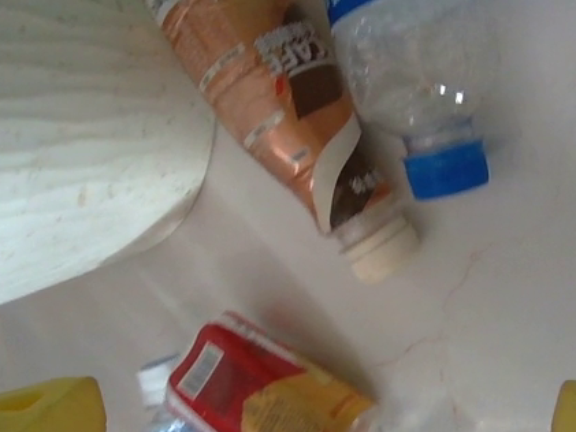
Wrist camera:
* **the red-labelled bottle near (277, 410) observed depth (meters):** 0.245
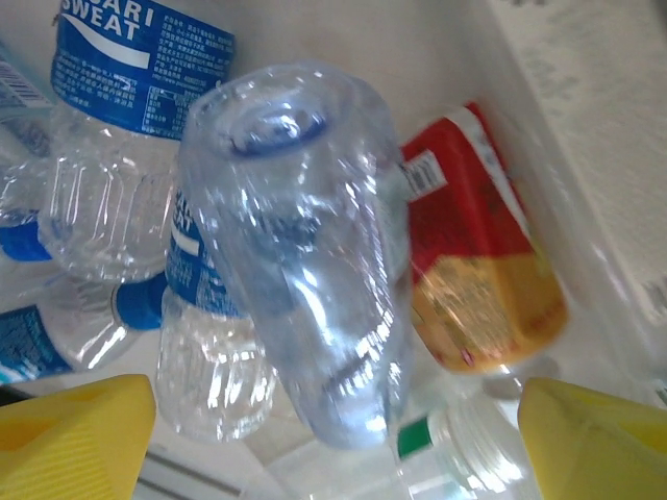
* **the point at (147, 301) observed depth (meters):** 0.204
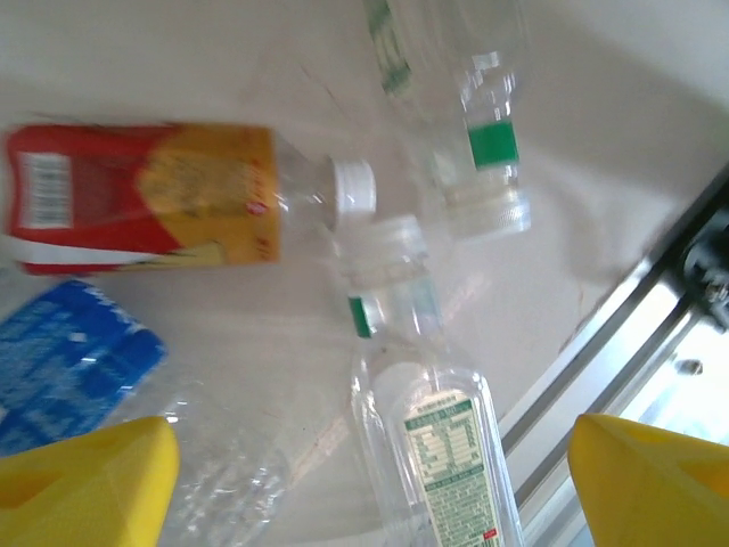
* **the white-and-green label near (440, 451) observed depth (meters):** 0.183
